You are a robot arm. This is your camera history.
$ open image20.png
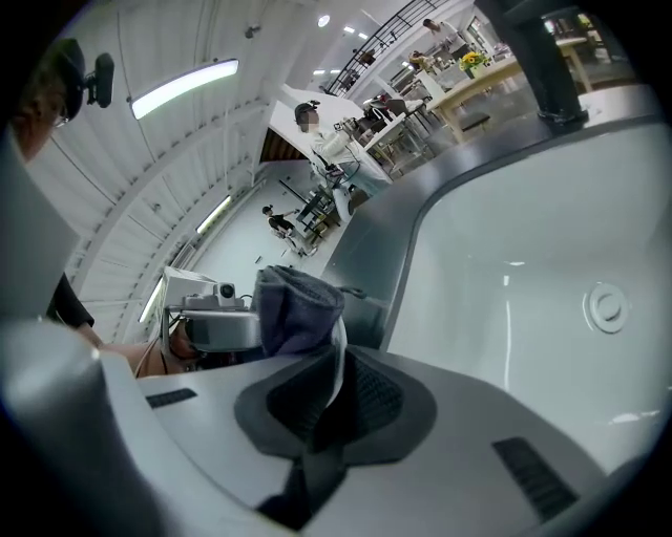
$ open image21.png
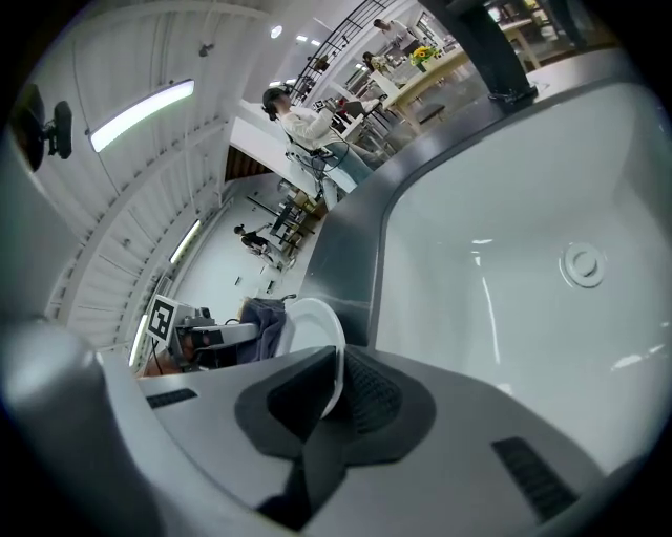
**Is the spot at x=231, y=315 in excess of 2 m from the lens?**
Yep.

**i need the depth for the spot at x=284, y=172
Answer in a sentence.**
The distance between the lens and the spot at x=284, y=172 is 3.05 m.

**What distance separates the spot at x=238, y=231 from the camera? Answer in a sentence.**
The depth of the spot at x=238, y=231 is 3.50 m.

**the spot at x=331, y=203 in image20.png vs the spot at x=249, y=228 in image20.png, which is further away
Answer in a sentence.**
Of the spot at x=331, y=203 in image20.png and the spot at x=249, y=228 in image20.png, the one farther from the camera is the spot at x=249, y=228 in image20.png.

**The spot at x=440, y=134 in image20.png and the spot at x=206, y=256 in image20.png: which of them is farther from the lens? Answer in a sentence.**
Looking at the spot at x=440, y=134 in image20.png and the spot at x=206, y=256 in image20.png, the one further back is the spot at x=206, y=256 in image20.png.

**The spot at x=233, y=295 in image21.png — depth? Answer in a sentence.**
Measured from the camera, the spot at x=233, y=295 in image21.png is 4.16 m away.

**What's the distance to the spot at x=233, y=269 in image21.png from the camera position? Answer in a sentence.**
From where the picture was taken, the spot at x=233, y=269 in image21.png is about 4.25 m away.

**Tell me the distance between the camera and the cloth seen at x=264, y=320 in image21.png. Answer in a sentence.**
From where the picture was taken, the cloth seen at x=264, y=320 in image21.png is about 0.21 m away.

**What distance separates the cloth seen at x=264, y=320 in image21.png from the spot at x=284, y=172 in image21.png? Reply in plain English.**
Straight-line distance, the cloth seen at x=264, y=320 in image21.png to the spot at x=284, y=172 in image21.png: 3.76 m.

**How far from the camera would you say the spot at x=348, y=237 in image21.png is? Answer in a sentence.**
The range from the camera to the spot at x=348, y=237 in image21.png is 0.23 m.

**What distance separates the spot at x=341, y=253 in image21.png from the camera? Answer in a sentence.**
Along the camera's viewing axis, the spot at x=341, y=253 in image21.png is 0.23 m out.

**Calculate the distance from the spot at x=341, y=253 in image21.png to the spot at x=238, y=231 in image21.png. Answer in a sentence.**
The actual distance between the spot at x=341, y=253 in image21.png and the spot at x=238, y=231 in image21.png is close to 4.22 m.

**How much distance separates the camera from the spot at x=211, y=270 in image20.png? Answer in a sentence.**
The picture puts the spot at x=211, y=270 in image20.png at a depth of 3.88 m.

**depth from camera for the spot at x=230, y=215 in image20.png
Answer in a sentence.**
The camera sees the spot at x=230, y=215 in image20.png at a depth of 3.98 m.

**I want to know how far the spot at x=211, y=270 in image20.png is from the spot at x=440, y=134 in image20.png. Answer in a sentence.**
The real-world distance between the spot at x=211, y=270 in image20.png and the spot at x=440, y=134 in image20.png is approximately 5.93 m.

